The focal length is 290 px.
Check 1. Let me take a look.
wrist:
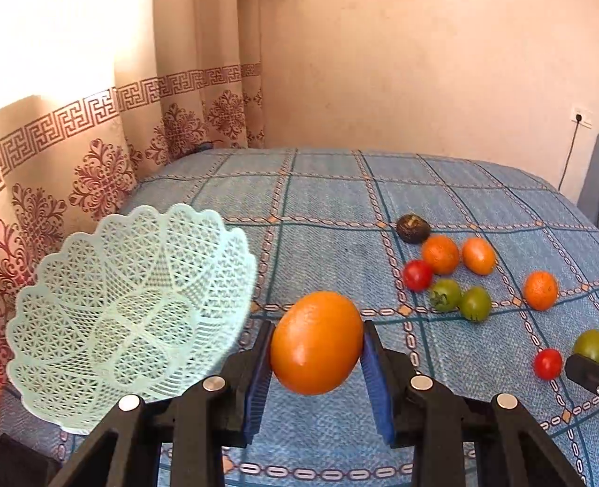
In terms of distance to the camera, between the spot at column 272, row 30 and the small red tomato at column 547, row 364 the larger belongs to the spot at column 272, row 30.
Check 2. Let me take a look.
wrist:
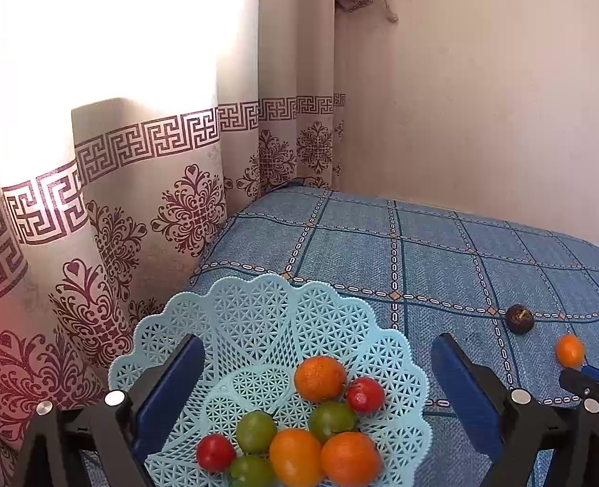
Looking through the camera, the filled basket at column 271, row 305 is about 24.9 cm away.
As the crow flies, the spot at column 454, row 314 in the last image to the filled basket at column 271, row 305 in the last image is 20.2 cm.
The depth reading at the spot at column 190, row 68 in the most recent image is 30.5 cm.
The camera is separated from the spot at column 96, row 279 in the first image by 22.8 cm.
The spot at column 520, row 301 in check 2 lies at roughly 29.0 cm from the camera.
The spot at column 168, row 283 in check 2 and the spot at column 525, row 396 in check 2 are 44.1 cm apart.
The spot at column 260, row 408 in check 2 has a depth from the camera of 19.6 cm.
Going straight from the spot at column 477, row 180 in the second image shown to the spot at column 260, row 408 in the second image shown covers 115.1 cm.
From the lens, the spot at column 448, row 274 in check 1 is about 25.8 cm away.
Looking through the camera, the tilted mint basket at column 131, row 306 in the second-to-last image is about 22.4 cm away.
